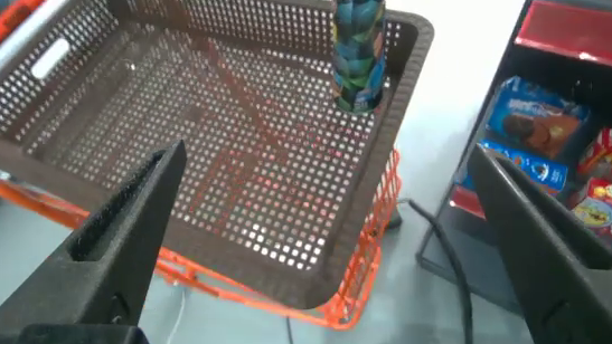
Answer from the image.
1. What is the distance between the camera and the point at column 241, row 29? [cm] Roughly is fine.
53 centimeters
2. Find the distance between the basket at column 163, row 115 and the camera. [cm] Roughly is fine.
51 centimeters
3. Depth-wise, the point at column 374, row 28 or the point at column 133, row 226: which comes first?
the point at column 133, row 226
